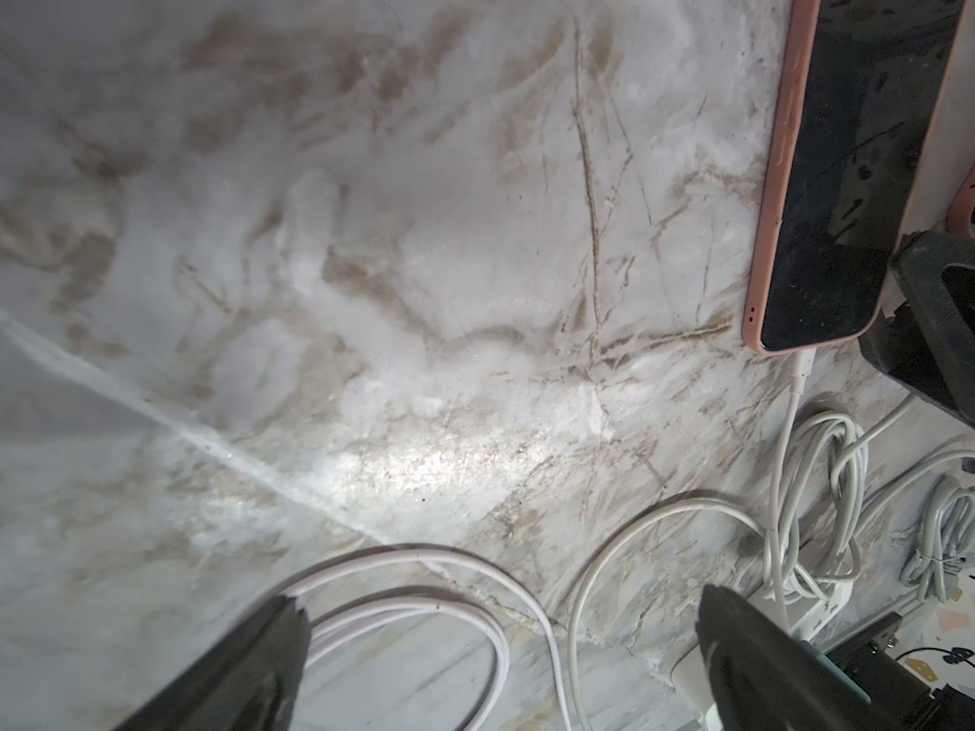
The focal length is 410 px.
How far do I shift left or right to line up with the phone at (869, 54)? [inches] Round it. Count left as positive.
-6
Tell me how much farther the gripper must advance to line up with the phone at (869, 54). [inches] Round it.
5
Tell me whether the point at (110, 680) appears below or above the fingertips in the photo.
below
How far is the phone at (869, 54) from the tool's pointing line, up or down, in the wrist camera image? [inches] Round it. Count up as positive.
5
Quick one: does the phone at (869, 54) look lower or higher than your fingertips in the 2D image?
higher
